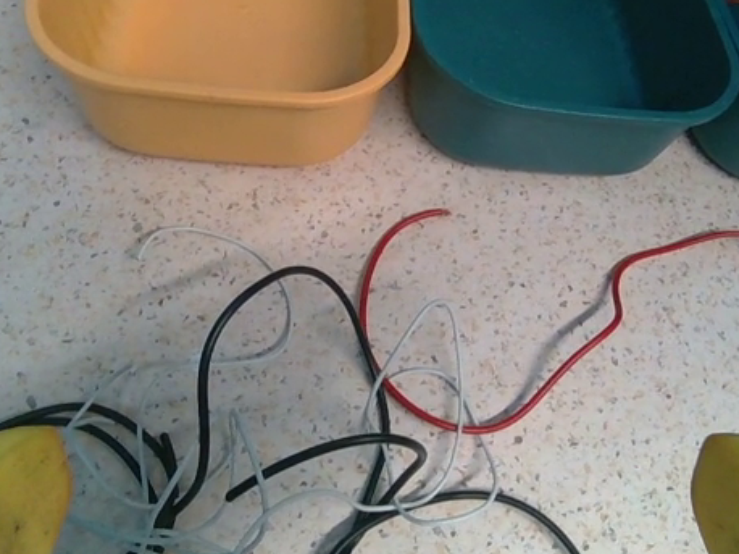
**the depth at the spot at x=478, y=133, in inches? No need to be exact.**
The depth is 12in.

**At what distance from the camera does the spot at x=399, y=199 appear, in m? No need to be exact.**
About 0.31m.

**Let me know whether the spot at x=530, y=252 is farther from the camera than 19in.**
no

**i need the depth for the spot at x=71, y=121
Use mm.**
305mm from the camera.

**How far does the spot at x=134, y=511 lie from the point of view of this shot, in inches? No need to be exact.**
Depth: 9in.

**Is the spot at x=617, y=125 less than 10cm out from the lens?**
no

